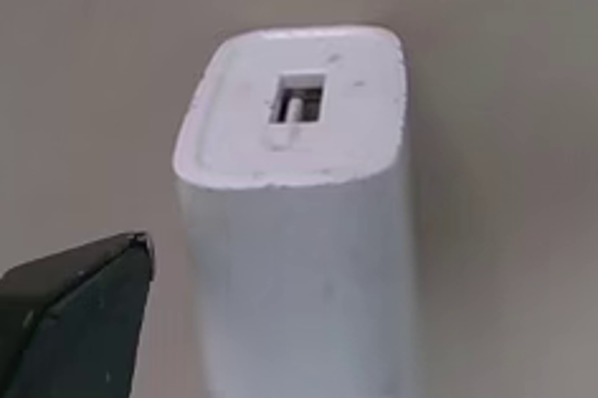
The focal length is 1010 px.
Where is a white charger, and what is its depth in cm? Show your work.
Pixel: (290, 155)
Endpoints: (199, 276), (412, 269)
Span in the image = √((412 − 199)² + (276 − 269)²) = 213 px
True span ≈ 2.2 cm
Depth = focal length × true span ÷ span in the image = 1010 × 2.2 ÷ 213 = 10.4 cm
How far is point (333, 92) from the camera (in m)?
0.110
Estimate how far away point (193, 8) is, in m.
0.123
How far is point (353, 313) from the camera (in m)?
0.104
